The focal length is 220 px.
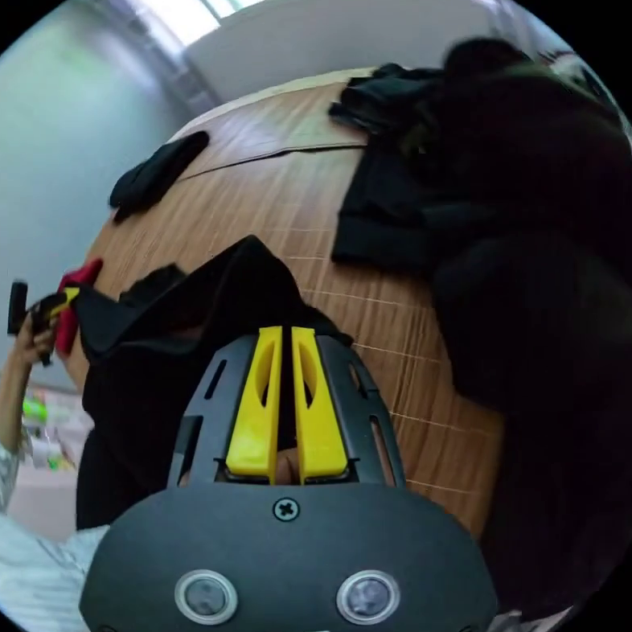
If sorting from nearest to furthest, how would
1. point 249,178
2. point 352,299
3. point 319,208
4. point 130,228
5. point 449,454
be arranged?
point 449,454 < point 352,299 < point 319,208 < point 249,178 < point 130,228

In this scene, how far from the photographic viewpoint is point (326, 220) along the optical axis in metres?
0.39

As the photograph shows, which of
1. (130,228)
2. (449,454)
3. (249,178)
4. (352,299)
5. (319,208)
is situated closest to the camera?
(449,454)

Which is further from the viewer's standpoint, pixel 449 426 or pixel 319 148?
pixel 319 148

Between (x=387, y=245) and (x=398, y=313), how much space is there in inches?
4.04

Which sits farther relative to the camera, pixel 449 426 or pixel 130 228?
pixel 130 228

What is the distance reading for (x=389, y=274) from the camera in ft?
1.07

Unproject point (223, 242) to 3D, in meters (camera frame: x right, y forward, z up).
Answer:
(-0.196, 0.447, 0.164)

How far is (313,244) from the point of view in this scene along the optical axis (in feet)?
1.24

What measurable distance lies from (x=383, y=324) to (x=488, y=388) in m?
0.15

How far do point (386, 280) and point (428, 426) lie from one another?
207 millimetres

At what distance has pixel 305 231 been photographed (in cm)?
39.5

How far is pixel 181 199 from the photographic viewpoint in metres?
0.60

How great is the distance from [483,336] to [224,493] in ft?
0.67

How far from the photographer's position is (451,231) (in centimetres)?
19.9

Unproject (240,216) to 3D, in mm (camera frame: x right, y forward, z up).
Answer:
(-167, 466, 230)

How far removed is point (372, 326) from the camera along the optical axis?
0.992 feet

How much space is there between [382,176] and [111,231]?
3.970ft

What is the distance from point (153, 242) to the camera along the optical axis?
1.839 feet

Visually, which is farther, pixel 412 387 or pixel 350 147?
pixel 350 147

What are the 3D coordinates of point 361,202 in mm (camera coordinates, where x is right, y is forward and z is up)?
(82, 366, 199)

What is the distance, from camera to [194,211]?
0.54m

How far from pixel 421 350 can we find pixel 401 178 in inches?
11.87
